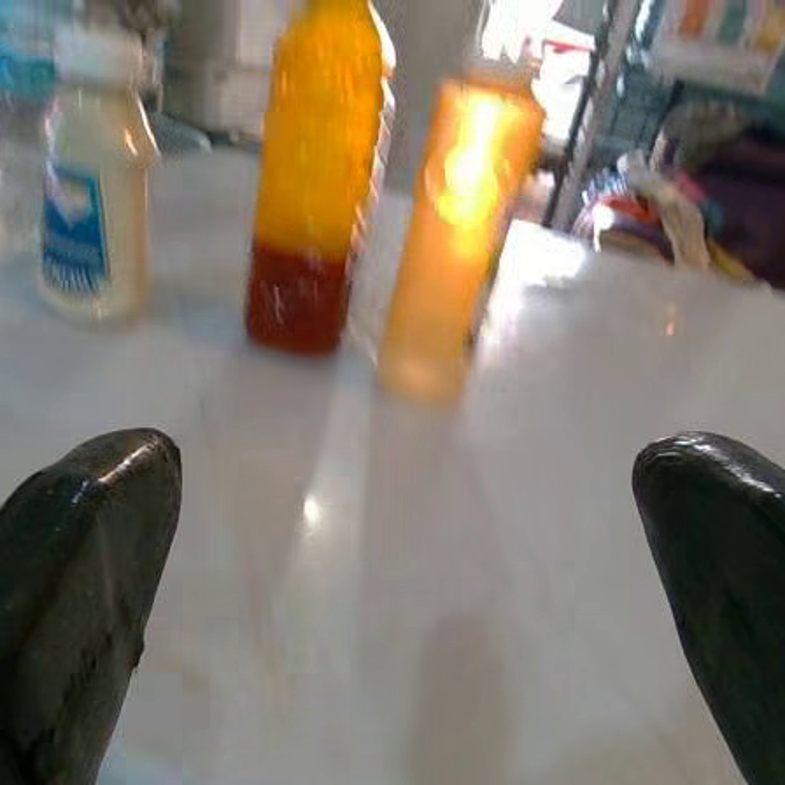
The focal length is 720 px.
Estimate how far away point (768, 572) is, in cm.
7.2
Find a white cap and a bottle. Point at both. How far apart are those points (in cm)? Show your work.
White cap: at (88, 53), depth ≈ 30.5 cm
Bottle: at (328, 114), depth ≈ 32.1 cm
Difference in the image plane ≈ 10.4 cm
Depth difference = 32.1 − 30.5 = 1.6 cm
Total distance = √(difference in the image plane² + depth difference²) = √(10.4² + 1.6²) = 10.5 cm
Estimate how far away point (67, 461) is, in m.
0.08
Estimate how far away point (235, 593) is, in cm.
23.2
